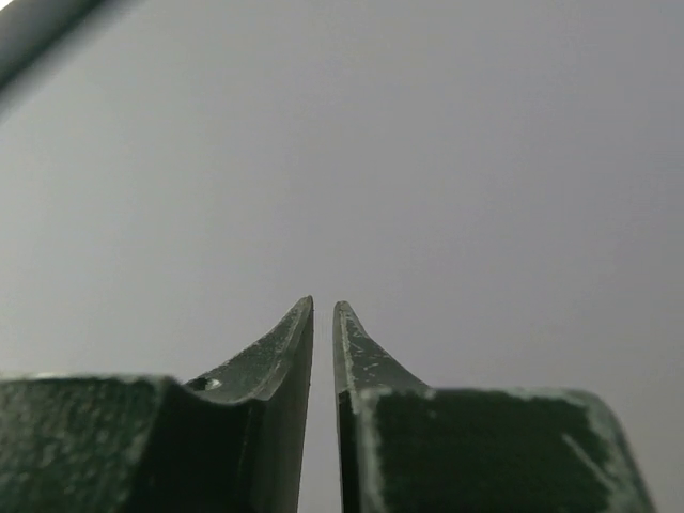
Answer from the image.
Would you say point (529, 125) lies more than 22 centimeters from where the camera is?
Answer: Yes.
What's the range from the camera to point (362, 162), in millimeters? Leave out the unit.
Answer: 365
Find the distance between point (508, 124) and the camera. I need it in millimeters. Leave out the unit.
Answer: 353
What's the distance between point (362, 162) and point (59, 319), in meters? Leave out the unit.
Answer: 0.312
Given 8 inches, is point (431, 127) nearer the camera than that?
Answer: No.
